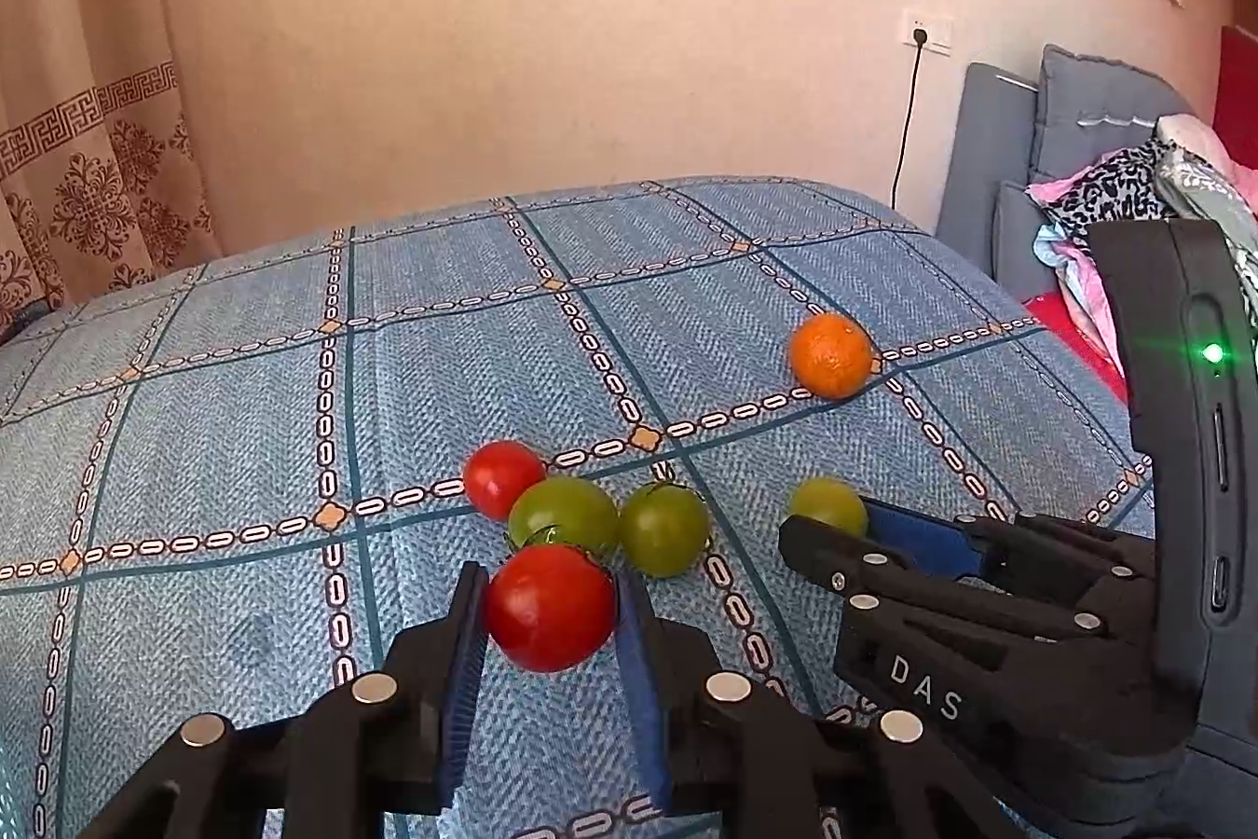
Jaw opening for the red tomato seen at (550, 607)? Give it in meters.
0.025 m
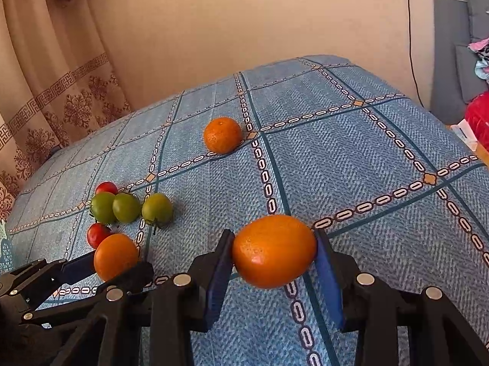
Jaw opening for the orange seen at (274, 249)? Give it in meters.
0.039 m
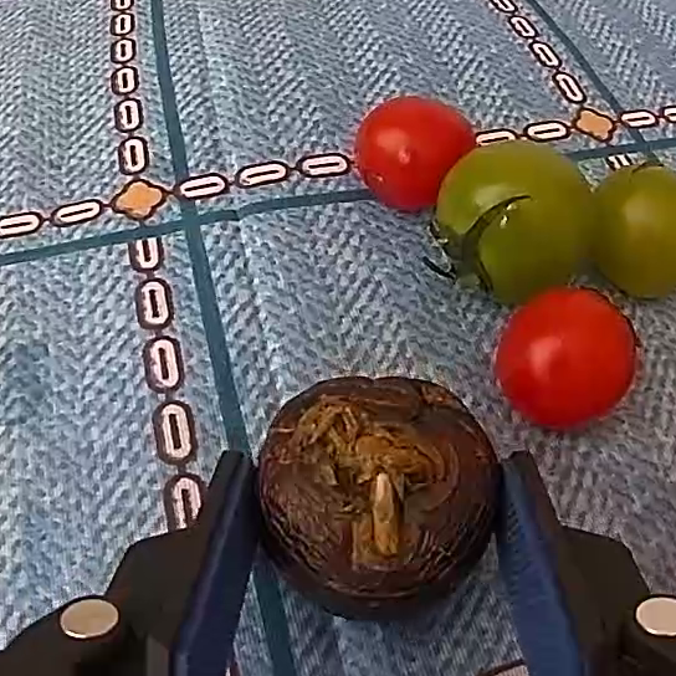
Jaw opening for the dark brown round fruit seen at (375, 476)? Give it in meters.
0.035 m
